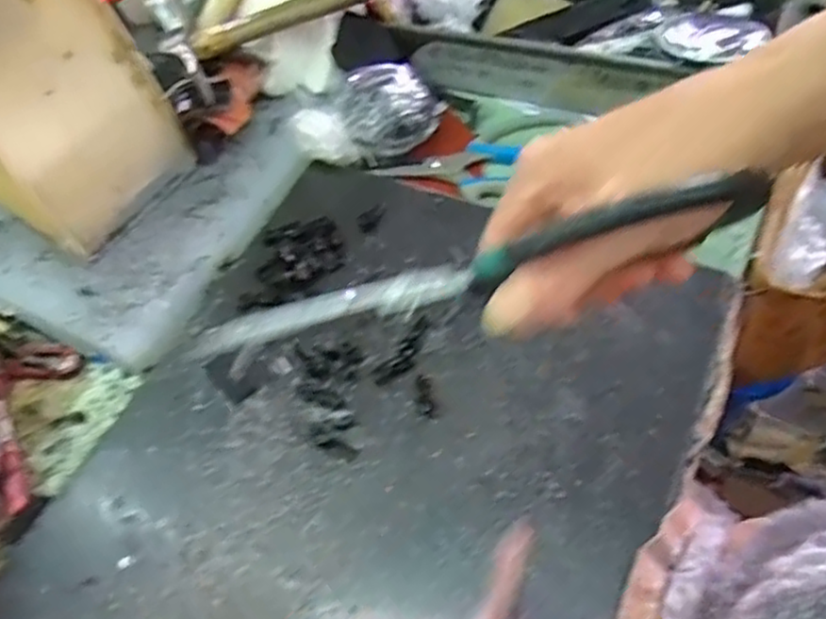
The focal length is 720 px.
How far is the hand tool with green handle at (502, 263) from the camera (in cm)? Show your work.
Opposite edges: (216, 326), (769, 197)
Physical size ~ 18.8 cm
Apparent size = sqrt((769 - 216)**2 + (326 - 197)**2) = 568 px
Depth = focal length * physical size / apparent size = 720 * 18.8 / 568 = 23.8 cm
